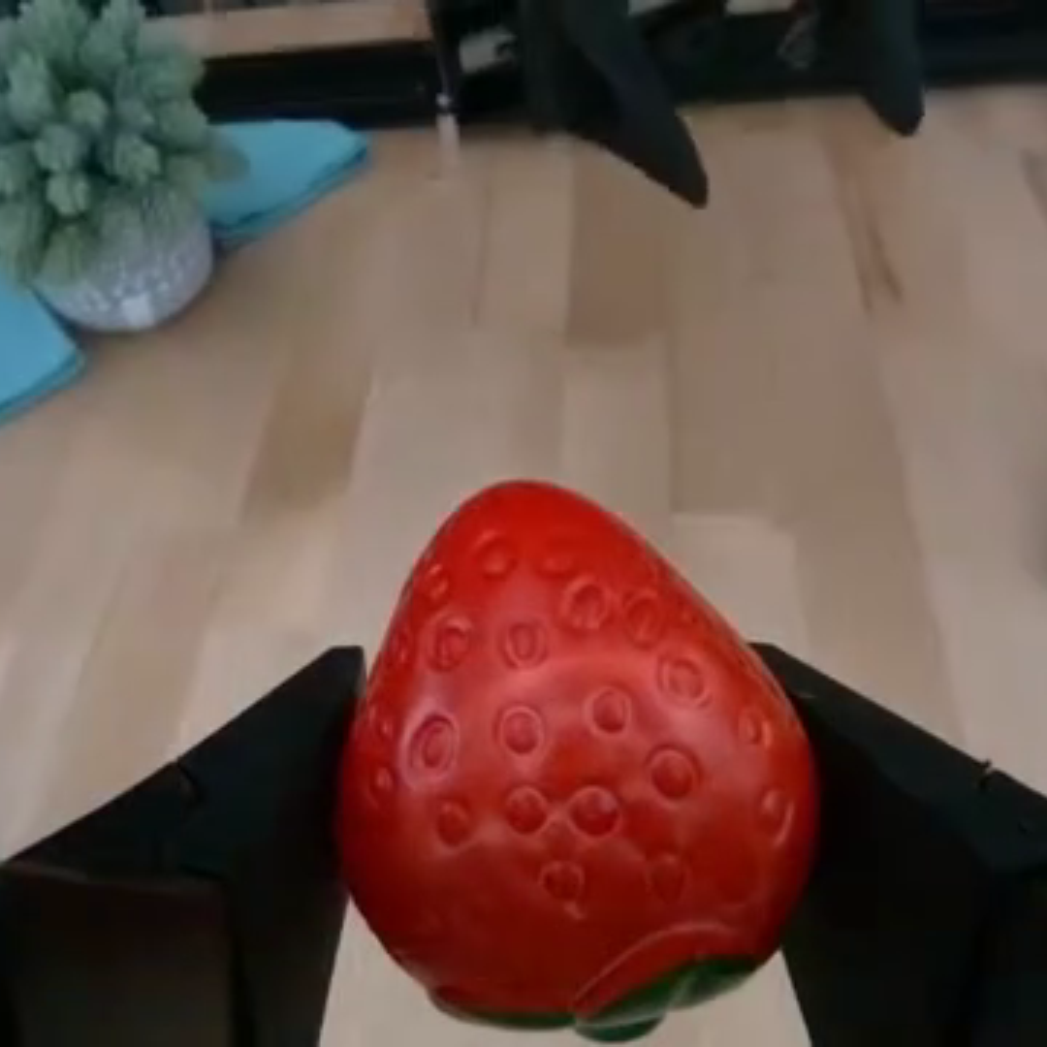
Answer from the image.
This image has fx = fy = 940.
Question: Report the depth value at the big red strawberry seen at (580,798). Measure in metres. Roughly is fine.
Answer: Approximately 0.07 m

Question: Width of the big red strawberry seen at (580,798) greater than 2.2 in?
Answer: No

